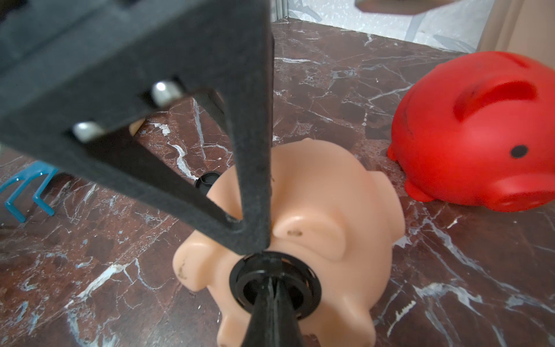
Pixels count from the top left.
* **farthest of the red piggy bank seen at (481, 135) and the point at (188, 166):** The point at (188, 166)
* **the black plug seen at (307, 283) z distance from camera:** 86 mm
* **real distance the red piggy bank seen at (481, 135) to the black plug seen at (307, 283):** 137 mm
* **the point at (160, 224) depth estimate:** 209 mm
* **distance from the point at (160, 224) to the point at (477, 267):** 285 mm
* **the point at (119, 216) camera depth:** 222 mm
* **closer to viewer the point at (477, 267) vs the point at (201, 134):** The point at (477, 267)
